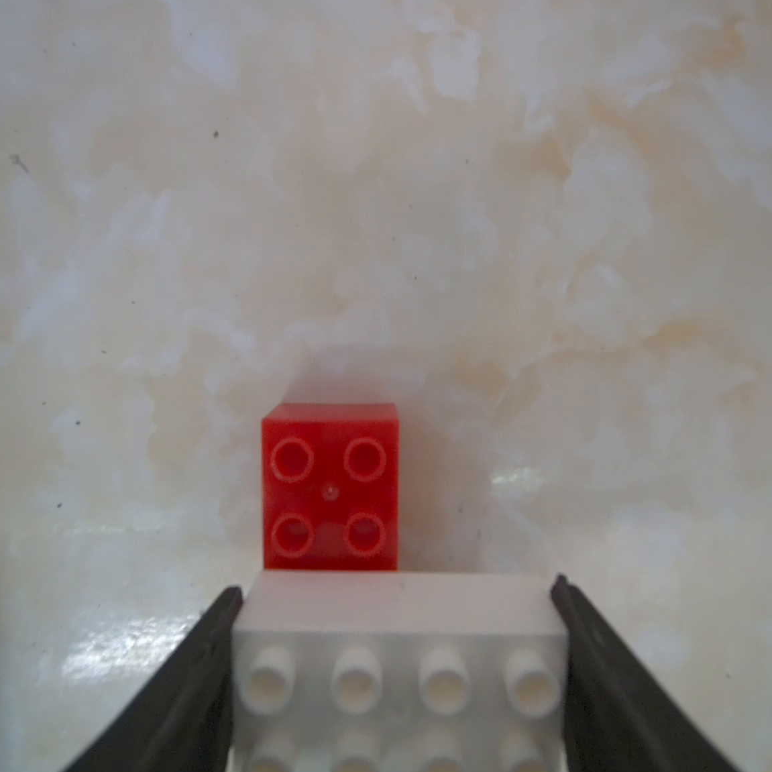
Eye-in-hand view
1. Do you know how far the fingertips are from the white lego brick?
2.2 cm
